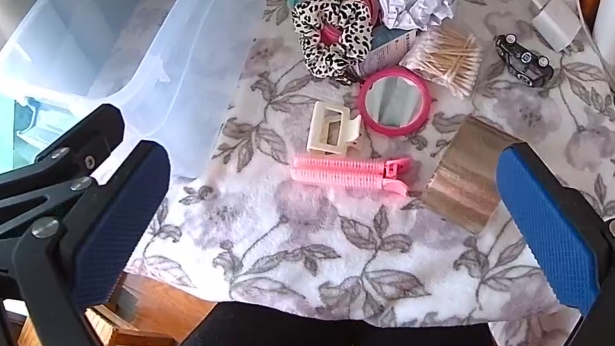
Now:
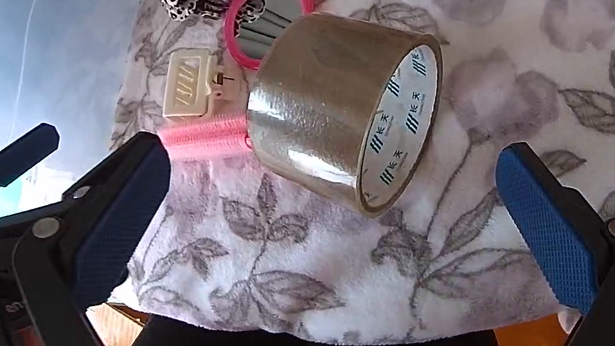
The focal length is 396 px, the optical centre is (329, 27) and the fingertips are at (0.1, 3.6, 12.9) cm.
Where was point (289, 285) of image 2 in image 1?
[397, 279]
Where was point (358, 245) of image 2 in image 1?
[448, 256]
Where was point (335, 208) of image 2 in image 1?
[433, 232]
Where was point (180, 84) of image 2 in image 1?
[325, 127]
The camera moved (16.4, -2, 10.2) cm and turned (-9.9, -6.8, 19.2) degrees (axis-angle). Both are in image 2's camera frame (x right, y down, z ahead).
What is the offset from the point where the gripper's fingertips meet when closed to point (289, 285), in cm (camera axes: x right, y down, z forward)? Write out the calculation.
Same point in image 1: (397, 279)
Lens distortion: too large to triangulate
Estimated depth ≈ 18.7 cm
Right of the camera ≈ -2.2 cm
Down from the camera ≈ 14.5 cm
From the fingertips = (right, down, depth) − fingertips = (-2.2, 14.5, 18.7) − (0.1, 3.6, 12.9) = (-2.3, 10.9, 5.8) cm
Would closing now pinch that exact spot? no
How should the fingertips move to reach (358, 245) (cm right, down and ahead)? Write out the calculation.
Same point in image 1: (448, 256)
Lens distortion: too large to triangulate
Estimated depth ≈ 18.5 cm
Right of the camera ≈ 1.5 cm
Down from the camera ≈ 11.4 cm
From the fingertips = (right, down, depth) − fingertips = (1.5, 11.4, 18.5) − (0.1, 3.6, 12.9) = (1.4, 7.8, 5.6) cm
Would closing now pinch that exact spot? no
